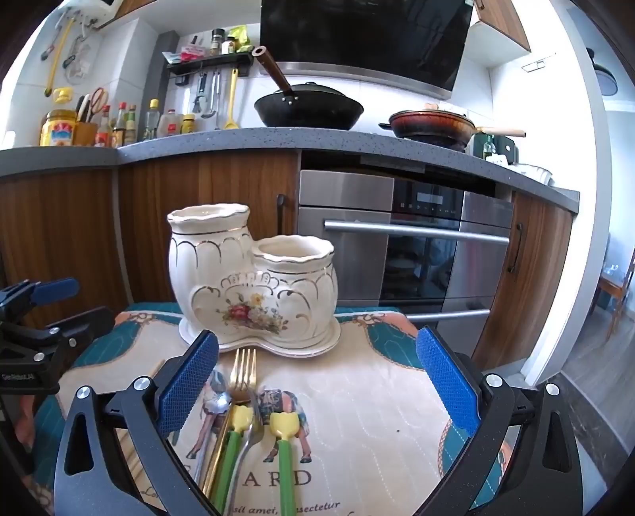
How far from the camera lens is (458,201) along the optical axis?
20.09 inches

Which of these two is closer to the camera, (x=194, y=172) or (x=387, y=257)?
(x=194, y=172)

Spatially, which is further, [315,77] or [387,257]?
[315,77]

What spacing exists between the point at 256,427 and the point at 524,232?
2.667ft

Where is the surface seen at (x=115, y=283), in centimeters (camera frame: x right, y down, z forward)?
(-52.7, 5.5, 47.3)

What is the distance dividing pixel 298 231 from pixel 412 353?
1.125 feet

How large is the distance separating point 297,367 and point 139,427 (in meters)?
0.206

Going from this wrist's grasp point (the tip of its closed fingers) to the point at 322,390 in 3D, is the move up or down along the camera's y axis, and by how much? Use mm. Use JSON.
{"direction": "down", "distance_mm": 84}

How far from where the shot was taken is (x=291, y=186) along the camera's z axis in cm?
48.3

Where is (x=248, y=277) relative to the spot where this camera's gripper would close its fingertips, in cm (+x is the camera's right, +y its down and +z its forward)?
(-6.4, -2.3, 8.5)

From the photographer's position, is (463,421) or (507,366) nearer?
(463,421)

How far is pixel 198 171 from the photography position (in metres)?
0.457

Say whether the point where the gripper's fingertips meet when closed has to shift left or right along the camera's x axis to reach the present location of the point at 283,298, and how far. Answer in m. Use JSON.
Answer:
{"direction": "left", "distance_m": 0.031}

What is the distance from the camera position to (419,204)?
50.9cm

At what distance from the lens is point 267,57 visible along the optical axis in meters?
0.377

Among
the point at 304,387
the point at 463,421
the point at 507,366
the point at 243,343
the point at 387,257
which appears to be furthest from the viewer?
the point at 507,366

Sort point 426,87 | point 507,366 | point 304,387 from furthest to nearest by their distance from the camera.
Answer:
point 426,87
point 507,366
point 304,387

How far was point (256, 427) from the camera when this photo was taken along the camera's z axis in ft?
0.515

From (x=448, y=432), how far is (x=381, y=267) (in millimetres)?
428

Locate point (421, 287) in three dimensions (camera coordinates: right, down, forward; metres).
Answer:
(0.261, 0.063, 0.577)

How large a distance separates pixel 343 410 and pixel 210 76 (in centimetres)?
123.6

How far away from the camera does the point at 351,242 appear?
1.726ft

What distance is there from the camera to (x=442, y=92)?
84.3cm

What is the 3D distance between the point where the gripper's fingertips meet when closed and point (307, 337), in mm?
112

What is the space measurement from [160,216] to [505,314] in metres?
1.049

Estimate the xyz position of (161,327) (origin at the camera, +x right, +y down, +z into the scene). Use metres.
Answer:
(-0.205, 0.085, 0.265)

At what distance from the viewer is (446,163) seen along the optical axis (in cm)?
45.4
